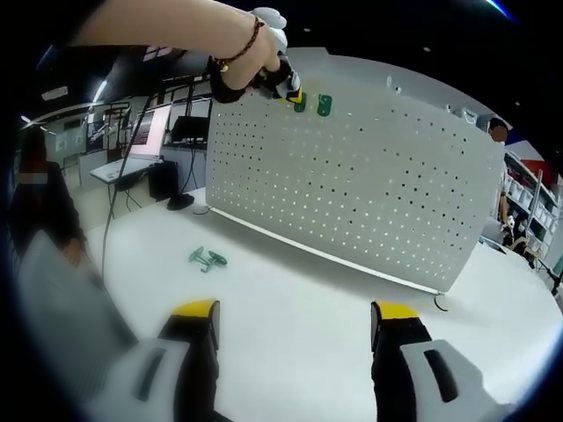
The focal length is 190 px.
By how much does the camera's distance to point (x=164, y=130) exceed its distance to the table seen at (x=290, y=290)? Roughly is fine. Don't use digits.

Twenty-four centimetres

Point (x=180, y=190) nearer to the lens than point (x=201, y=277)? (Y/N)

N

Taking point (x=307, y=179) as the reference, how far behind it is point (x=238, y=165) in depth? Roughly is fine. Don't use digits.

Six centimetres

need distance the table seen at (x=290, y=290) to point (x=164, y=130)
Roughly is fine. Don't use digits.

Seventy-two centimetres

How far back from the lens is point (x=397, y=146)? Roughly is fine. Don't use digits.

Twenty-eight centimetres

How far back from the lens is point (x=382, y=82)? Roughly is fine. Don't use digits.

Twenty-five centimetres

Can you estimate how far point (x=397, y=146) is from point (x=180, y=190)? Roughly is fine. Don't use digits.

Two hundred seventy centimetres

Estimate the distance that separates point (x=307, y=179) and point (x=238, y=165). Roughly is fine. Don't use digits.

Eighteen centimetres

